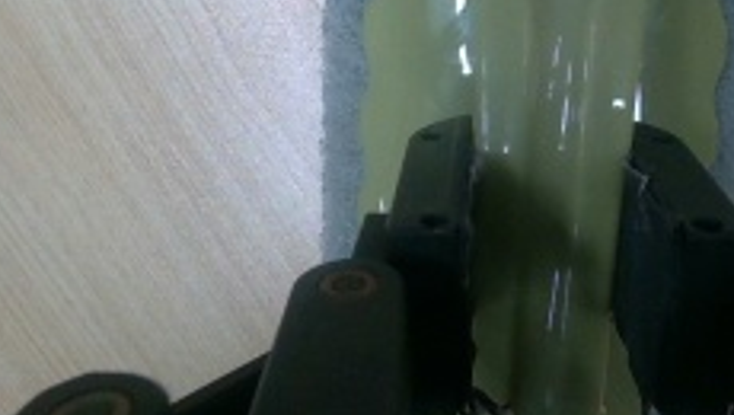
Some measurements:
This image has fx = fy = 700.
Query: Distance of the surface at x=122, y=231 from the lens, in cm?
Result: 17.0 centimetres
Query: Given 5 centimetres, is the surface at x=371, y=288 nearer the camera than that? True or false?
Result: false
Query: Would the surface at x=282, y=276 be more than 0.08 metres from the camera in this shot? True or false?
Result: true
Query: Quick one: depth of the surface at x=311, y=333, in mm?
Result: 67 millimetres
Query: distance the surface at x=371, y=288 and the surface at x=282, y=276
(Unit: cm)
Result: 9.6 centimetres
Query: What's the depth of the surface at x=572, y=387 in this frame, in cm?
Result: 9.5 centimetres
